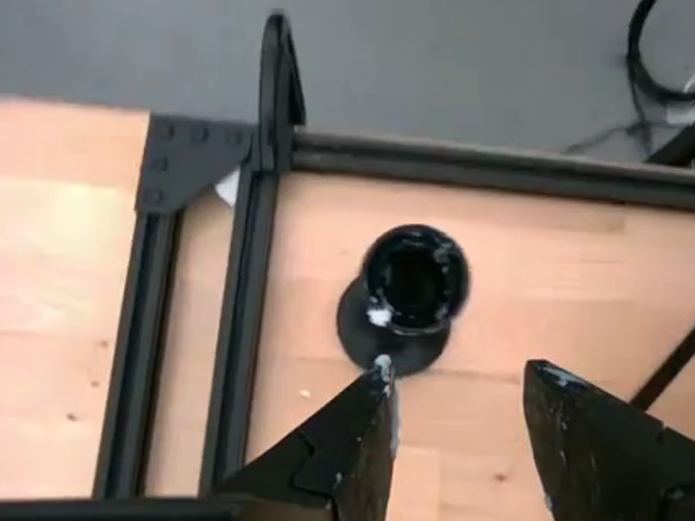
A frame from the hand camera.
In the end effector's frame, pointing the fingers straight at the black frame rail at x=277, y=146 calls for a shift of 3.4 inches left and 1.1 inches up.
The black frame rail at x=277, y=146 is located 9.4 inches from the end effector's fingertips.
